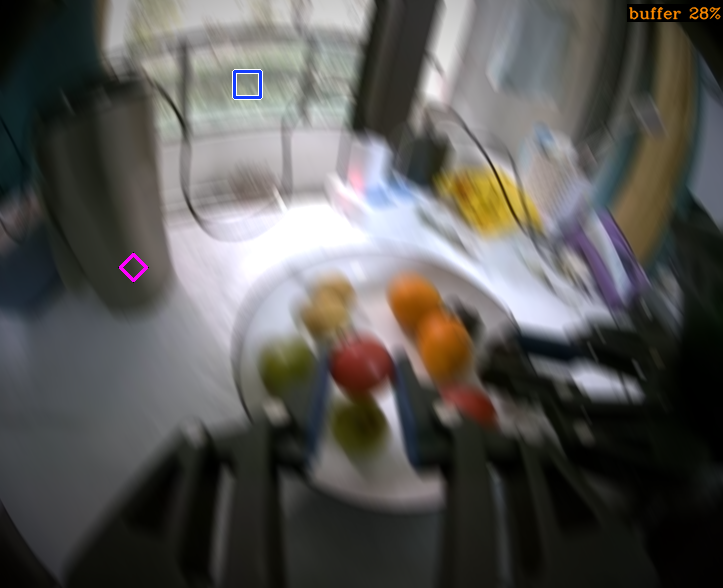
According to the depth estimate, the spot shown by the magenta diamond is 13.7cm from the camera.
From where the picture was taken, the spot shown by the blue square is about 122.3cm away.
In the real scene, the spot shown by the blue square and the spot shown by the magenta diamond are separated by 171.8cm, point to point.
